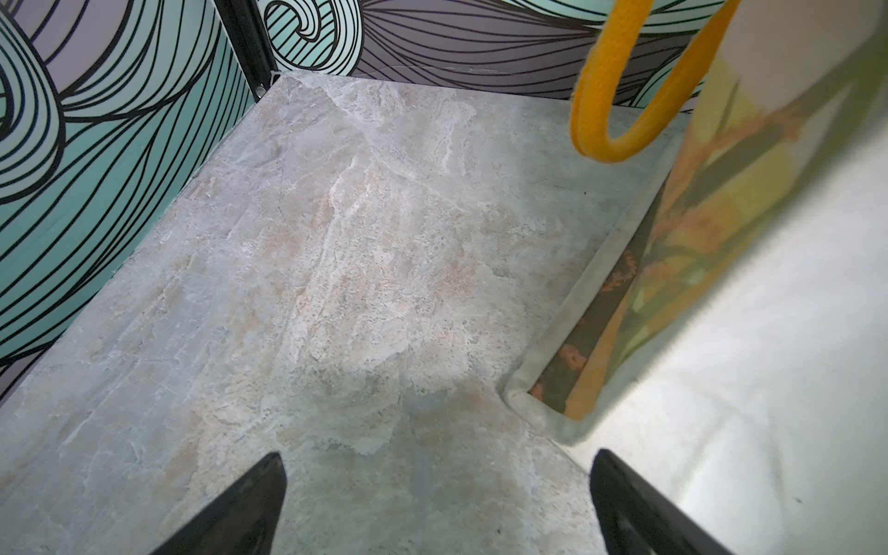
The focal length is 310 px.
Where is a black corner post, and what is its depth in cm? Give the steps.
Position in the image: (246, 42)
Edges: (234, 51), (267, 38)
Span in pixels = sqrt((267 - 234)^2 + (51 - 38)^2) = 35 px
True span ≈ 4.0 cm
Depth = focal length * true span / span in pixels = 310 * 4.0 / 35 = 35.4 cm
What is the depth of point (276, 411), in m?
0.161
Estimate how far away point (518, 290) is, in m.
0.204
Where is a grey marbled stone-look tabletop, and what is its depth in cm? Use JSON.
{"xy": [313, 264], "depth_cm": 21.3}
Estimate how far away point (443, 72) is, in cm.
36.9
